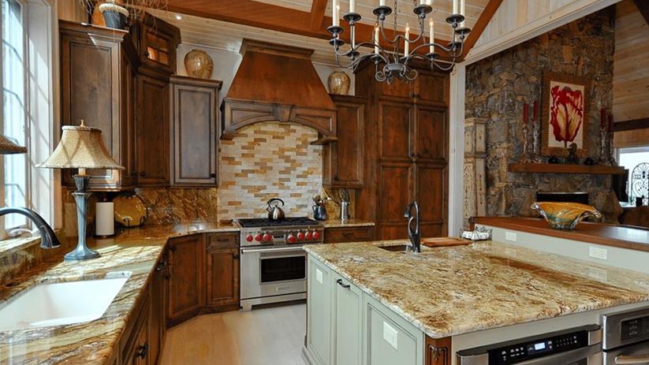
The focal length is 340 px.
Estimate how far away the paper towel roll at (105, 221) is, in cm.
290.4
